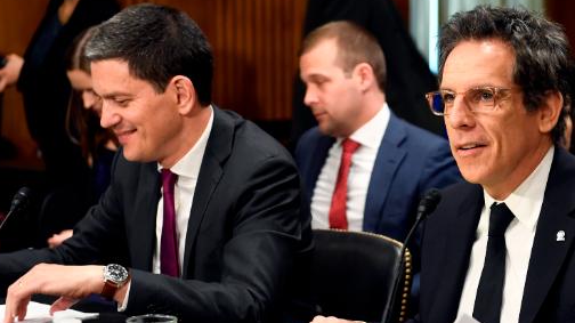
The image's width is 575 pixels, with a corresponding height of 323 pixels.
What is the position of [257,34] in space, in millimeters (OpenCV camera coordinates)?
(-174, -730, 7181)

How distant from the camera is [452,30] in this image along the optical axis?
2391 mm

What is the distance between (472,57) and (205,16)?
4820 mm

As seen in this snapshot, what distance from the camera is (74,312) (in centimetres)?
261

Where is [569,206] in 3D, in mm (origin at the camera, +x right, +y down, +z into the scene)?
(519, 82, 2273)

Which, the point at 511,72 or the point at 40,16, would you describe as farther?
the point at 40,16

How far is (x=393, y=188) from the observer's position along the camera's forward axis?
4.18 metres

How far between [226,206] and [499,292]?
80 cm

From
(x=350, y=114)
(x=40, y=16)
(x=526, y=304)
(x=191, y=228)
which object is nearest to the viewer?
(x=526, y=304)

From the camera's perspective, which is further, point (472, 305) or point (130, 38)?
point (130, 38)

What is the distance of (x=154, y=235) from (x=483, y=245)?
0.93 m

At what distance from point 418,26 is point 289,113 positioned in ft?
4.93

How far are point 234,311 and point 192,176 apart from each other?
542mm

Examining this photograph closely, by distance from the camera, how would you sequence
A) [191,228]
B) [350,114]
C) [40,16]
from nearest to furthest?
[191,228] → [350,114] → [40,16]

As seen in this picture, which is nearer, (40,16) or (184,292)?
(184,292)

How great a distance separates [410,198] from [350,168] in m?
0.37

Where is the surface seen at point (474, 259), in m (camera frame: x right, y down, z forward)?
(0.37, 0.19, 2.43)

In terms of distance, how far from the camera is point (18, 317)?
2.49 m

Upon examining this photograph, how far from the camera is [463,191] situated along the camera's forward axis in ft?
8.34

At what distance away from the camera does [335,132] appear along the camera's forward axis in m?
4.49

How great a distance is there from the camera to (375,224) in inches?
165

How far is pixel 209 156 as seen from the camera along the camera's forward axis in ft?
9.78

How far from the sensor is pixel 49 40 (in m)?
5.64
